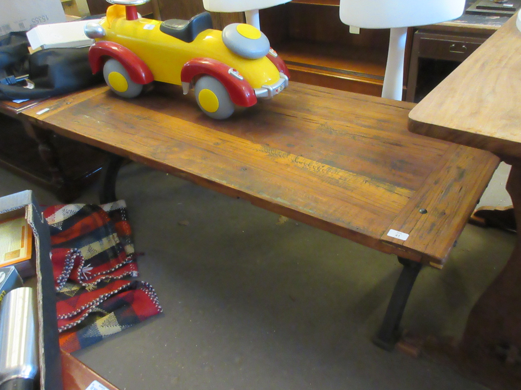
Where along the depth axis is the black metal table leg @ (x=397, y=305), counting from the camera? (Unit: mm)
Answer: 1559 millimetres
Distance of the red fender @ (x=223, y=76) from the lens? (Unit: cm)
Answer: 168.4 centimetres
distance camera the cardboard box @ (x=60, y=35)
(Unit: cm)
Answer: 222.7 centimetres
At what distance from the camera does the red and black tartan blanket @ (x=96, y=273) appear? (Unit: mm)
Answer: 1953 millimetres
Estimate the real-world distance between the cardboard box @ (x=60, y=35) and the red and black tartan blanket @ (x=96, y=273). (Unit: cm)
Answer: 103.7 centimetres
